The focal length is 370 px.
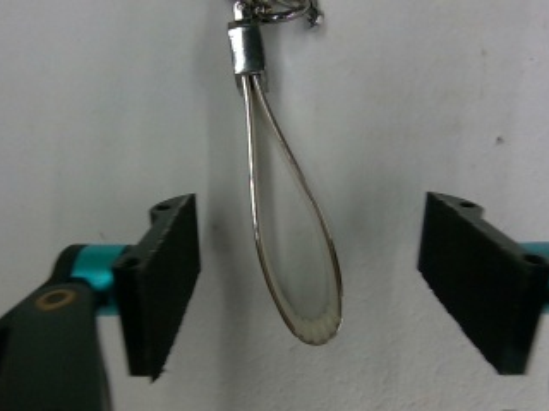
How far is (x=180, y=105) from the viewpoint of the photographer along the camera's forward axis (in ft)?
0.37

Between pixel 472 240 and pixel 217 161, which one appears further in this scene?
pixel 217 161

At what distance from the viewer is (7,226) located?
11.4 cm

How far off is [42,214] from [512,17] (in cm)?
15.6

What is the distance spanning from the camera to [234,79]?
113mm

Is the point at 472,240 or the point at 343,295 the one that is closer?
the point at 472,240

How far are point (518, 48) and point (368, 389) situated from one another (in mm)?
115

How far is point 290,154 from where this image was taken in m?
0.11

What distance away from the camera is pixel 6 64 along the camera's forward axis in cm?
11.3

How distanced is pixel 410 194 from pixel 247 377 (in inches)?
2.99

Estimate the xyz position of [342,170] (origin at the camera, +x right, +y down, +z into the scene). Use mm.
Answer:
(21, -11, 114)

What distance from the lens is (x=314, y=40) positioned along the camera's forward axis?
0.11 m

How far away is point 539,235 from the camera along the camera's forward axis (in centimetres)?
11.5

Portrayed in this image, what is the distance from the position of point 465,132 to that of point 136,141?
0.10m

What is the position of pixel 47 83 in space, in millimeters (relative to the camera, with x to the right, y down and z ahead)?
(-70, -38, 113)

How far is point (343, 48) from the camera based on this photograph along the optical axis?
113 mm

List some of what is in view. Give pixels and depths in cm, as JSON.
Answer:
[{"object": "metal crimp", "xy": [246, 47], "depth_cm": 10.9}]
